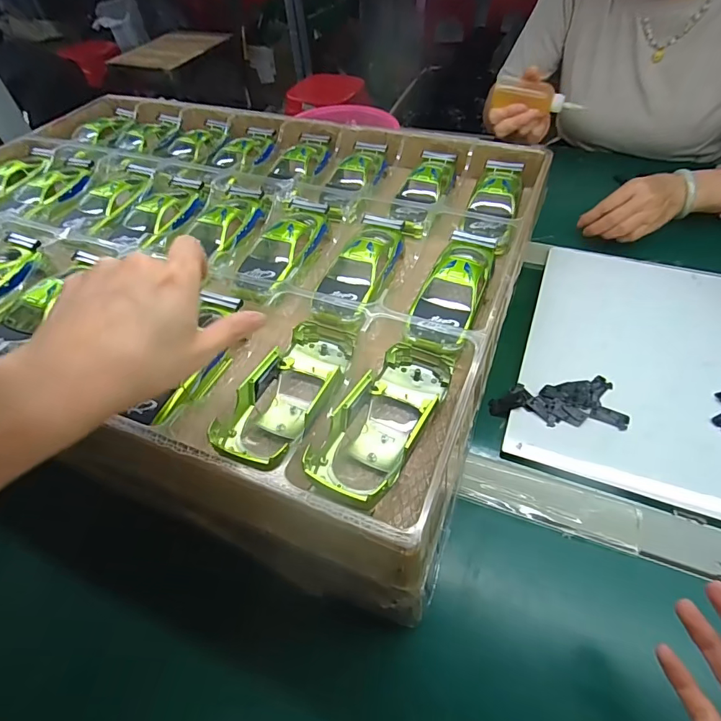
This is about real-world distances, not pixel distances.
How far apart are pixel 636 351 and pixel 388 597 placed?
373 millimetres

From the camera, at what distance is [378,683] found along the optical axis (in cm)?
33.9

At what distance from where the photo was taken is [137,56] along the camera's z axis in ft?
7.054

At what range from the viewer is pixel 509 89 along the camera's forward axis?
572 millimetres

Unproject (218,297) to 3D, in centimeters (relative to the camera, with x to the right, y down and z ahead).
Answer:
(-12.2, -5.4, 37.5)

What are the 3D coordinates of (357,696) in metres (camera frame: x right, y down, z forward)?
(-0.002, 0.260, 0.339)

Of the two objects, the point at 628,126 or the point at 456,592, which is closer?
the point at 456,592

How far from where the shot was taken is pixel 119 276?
21.6 centimetres

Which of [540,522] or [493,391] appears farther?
[493,391]

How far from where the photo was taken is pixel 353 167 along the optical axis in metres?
0.501

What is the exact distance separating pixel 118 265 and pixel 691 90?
81.9 centimetres

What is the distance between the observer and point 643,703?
11.77 inches

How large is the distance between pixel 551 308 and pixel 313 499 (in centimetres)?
40.2

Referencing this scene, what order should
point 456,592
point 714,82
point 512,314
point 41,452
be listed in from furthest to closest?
point 714,82 > point 512,314 > point 456,592 > point 41,452

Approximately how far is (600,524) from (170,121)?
0.728m

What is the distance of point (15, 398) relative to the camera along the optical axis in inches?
7.01

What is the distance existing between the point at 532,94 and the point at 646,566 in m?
0.551

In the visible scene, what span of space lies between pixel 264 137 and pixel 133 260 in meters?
0.430

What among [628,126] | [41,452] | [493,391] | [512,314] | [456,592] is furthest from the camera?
[628,126]

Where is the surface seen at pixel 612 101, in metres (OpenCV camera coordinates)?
(0.407, -0.418, 0.707)

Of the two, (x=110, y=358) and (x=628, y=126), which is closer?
(x=110, y=358)

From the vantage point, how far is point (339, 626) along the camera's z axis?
1.200 ft

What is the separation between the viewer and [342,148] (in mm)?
545
